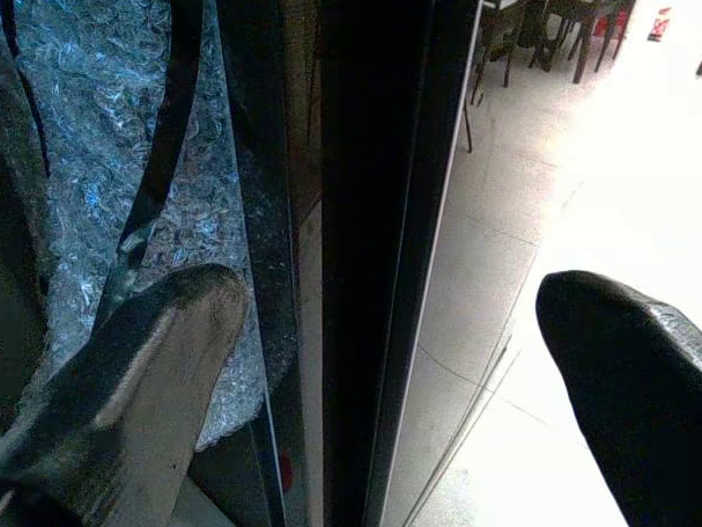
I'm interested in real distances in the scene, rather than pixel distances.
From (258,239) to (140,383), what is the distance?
0.079 metres

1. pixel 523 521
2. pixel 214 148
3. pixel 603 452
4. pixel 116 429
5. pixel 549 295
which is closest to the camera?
pixel 116 429

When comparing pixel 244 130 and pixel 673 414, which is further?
pixel 244 130

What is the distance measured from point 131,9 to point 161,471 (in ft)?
0.324

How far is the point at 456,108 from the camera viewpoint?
0.120 m

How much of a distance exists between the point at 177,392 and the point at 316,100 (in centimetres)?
7.1

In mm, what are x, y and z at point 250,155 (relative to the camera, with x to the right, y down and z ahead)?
(-26, -28, 121)

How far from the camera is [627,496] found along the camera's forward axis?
7.4 centimetres

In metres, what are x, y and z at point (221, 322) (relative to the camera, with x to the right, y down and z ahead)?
(-0.025, 0.012, 0.091)

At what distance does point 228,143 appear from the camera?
4.80 inches

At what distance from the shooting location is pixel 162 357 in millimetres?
67

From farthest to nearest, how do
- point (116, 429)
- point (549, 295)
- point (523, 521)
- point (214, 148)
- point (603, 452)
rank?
point (523, 521) → point (214, 148) → point (549, 295) → point (603, 452) → point (116, 429)

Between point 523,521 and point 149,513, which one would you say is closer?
point 149,513

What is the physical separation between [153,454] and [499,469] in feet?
3.032

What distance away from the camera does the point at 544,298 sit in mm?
103

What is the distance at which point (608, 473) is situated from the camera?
0.078 meters

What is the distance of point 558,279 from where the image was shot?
0.100 metres

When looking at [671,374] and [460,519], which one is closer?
[671,374]

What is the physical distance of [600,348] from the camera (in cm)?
8.0

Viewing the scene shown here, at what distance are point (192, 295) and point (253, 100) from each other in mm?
55

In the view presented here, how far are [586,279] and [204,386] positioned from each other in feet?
0.254

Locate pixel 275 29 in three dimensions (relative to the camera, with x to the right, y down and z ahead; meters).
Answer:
(-0.017, -0.052, 0.103)

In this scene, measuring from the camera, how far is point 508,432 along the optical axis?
0.898 metres
